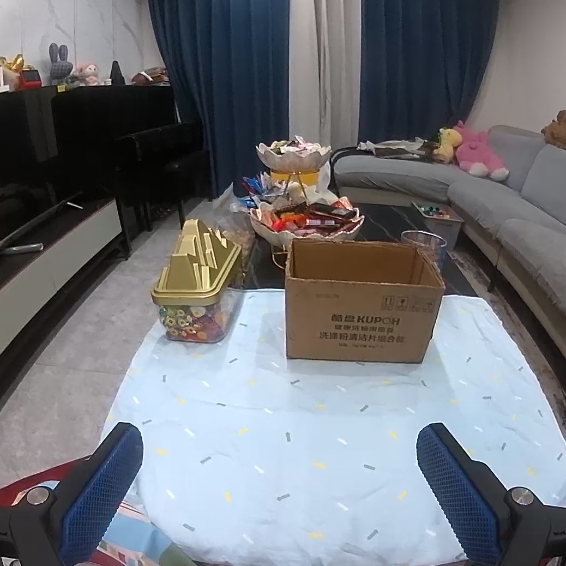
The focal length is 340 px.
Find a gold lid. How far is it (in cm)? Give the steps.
Location: (197, 273)
Edges: (170, 258), (226, 285)
Span in pixels = sqrt((226 - 170)^2 + (285 - 258)^2) = 62 px
Physical span: about 10.4 cm
Depth = focal length * physical span / span in pixels = 340 * 10.4 / 62 = 57.0 cm
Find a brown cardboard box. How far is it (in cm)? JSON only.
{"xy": [357, 300], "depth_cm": 46.1}
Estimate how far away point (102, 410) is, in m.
0.974
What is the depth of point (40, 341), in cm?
120.8
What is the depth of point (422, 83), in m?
2.055
